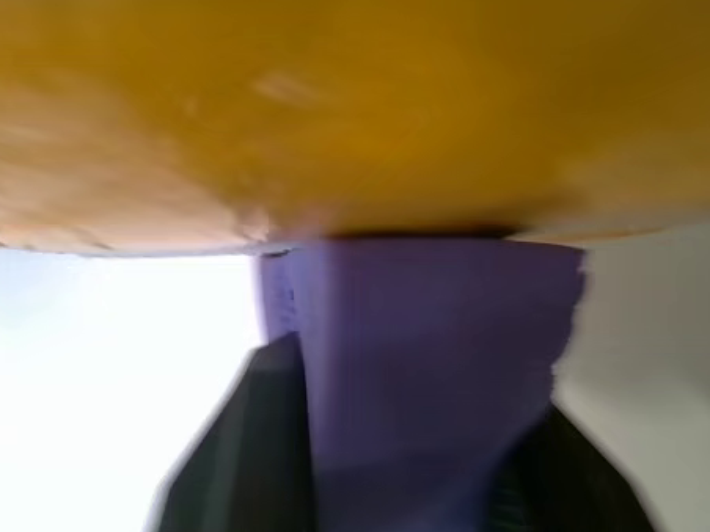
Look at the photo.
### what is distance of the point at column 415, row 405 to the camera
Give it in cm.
Looks like 6.2 centimetres.

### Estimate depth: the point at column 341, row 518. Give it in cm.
About 6.6 centimetres from the camera.

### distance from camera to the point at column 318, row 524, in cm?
It's 6.6 centimetres away.

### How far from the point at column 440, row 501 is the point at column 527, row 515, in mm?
Straight line: 11 millimetres.

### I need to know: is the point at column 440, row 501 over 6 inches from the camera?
No

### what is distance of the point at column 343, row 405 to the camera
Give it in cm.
6.1 centimetres or so.

